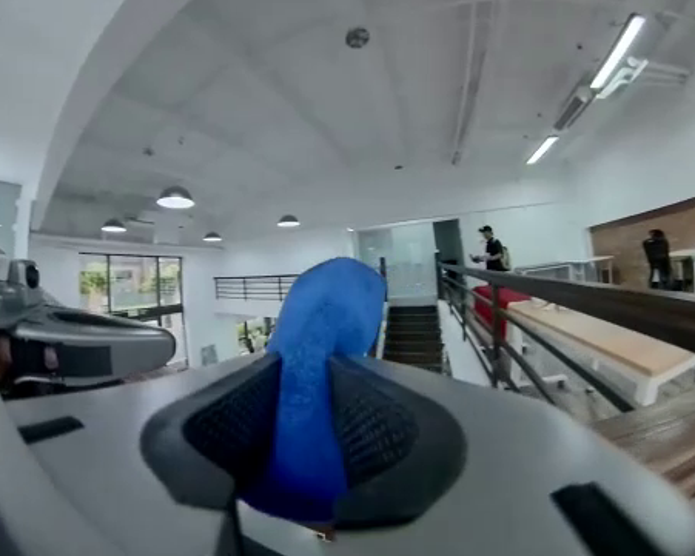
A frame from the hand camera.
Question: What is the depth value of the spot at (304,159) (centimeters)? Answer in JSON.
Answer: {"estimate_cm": 481.3}

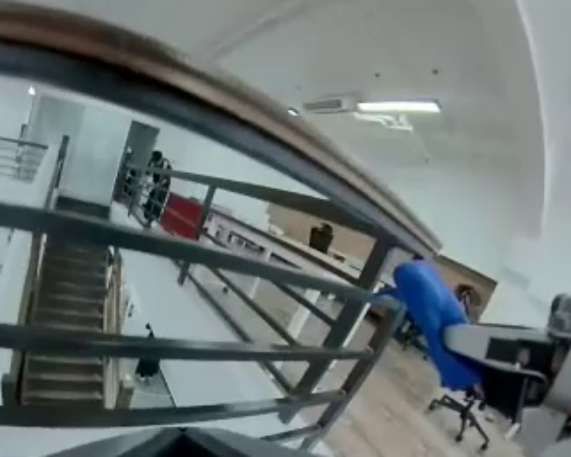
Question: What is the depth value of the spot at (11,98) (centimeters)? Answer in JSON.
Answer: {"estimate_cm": 364.1}

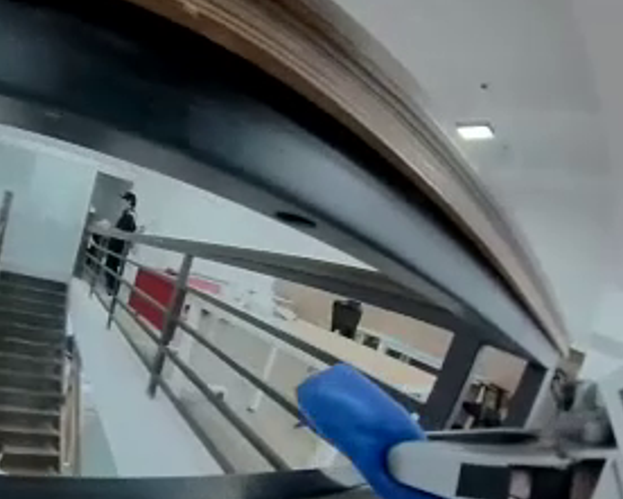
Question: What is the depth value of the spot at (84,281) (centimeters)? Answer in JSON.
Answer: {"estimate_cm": 472.5}

